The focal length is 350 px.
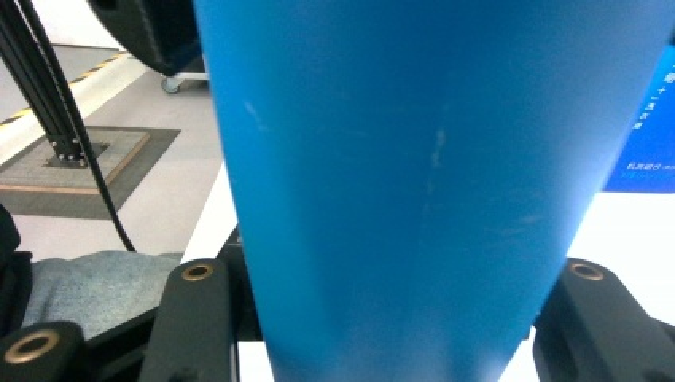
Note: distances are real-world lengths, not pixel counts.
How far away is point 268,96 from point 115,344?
6.1 cm

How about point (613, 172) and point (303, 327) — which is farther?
point (613, 172)

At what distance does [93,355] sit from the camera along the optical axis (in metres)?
0.064

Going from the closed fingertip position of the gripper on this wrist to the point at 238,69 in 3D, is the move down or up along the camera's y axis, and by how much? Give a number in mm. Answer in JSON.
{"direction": "up", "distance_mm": 20}

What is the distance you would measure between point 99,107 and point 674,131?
242.2cm

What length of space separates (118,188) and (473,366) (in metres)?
1.562

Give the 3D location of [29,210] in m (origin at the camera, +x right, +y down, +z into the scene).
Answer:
(-1.099, 0.073, 1.228)

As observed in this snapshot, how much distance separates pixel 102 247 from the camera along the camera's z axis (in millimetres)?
1103

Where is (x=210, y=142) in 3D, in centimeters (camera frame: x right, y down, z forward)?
(-59.7, -22.7, 163.7)

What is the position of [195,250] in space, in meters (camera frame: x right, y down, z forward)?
(-0.094, 0.040, 0.229)

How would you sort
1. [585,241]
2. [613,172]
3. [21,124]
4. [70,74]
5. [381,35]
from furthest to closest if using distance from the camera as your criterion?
1. [70,74]
2. [21,124]
3. [613,172]
4. [585,241]
5. [381,35]

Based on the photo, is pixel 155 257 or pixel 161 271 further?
pixel 155 257

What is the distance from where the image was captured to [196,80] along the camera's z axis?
224.2cm

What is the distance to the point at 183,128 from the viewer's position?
5.719ft

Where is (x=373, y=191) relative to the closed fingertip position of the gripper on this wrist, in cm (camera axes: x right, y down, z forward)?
(-0.4, -0.6, -6.8)

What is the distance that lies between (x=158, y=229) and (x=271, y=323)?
126.5 centimetres

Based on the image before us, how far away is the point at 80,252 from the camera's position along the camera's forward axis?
1.085 m

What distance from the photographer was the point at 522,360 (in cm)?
17.8

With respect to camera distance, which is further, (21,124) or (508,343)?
(21,124)

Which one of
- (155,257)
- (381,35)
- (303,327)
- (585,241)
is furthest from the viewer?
(155,257)

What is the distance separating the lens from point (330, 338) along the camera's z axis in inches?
2.51

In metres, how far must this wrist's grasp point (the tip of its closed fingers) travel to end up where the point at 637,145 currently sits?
0.260

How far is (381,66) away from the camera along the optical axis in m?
0.035

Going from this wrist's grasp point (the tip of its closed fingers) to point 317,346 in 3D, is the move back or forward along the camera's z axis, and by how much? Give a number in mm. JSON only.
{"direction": "back", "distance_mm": 46}

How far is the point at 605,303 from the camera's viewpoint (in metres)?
0.065

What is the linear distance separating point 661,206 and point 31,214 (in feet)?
5.395
